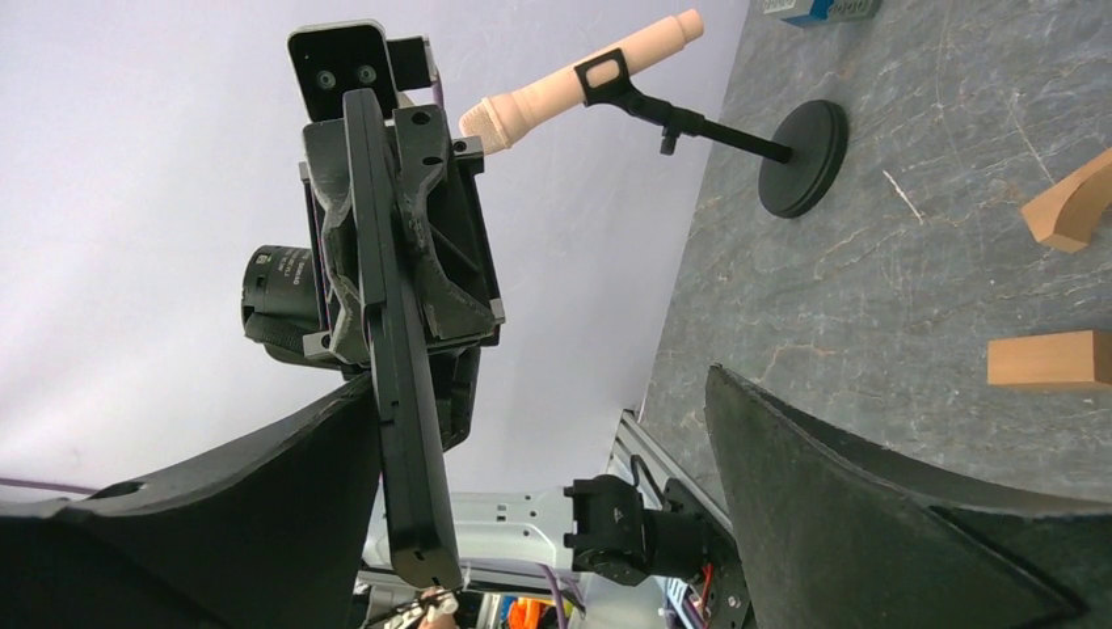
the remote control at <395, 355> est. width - 1.2 centimetres
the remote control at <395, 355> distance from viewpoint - 12.1 centimetres
